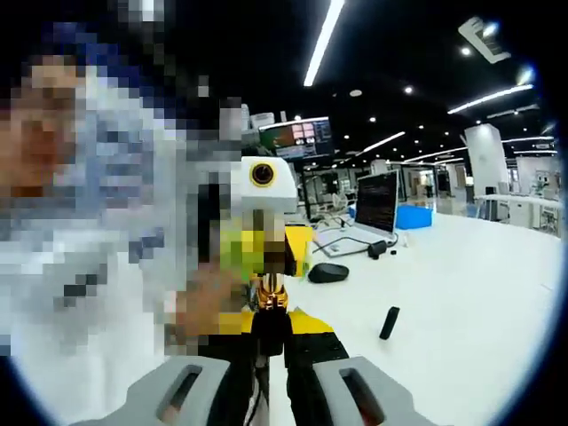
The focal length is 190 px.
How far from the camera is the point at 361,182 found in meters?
0.82

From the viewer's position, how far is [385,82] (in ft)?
6.99

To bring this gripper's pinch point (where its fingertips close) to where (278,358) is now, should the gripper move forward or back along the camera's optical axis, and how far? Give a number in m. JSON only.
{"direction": "forward", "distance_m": 0.080}

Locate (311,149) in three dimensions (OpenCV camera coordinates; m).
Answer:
(0.309, -0.612, 1.454)

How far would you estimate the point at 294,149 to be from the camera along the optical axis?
58.02 inches

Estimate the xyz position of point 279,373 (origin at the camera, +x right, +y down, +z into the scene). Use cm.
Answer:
(0.5, 18.9, 18.1)

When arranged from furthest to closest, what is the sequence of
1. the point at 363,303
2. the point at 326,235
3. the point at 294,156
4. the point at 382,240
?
the point at 294,156 > the point at 326,235 > the point at 382,240 > the point at 363,303

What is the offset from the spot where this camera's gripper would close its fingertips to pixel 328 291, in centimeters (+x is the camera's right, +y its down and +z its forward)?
(10.5, 9.2, 24.6)

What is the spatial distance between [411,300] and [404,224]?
0.61m

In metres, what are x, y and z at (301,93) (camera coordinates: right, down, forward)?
(0.471, -2.300, 2.729)

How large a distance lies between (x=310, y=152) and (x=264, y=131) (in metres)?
0.42

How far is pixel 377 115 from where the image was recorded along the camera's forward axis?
3.33 m

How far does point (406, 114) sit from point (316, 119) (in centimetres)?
357.5

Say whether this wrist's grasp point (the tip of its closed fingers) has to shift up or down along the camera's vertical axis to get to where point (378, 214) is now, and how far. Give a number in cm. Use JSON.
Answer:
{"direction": "up", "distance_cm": 9.0}

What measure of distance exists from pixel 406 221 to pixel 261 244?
0.89m

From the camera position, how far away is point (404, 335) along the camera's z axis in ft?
0.61

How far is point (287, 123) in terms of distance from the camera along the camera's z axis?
141.3cm

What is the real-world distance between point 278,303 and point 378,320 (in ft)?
0.81

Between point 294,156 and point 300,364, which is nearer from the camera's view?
point 300,364

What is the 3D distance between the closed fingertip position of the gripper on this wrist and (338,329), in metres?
0.19

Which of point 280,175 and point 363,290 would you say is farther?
point 363,290

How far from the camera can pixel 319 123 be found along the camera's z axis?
137.4 cm

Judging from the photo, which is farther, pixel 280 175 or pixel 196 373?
pixel 280 175

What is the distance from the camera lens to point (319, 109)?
3271 mm

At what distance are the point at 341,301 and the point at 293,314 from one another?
0.913ft

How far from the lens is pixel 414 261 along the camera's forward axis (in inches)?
15.79

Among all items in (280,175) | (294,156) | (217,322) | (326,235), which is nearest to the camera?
(217,322)
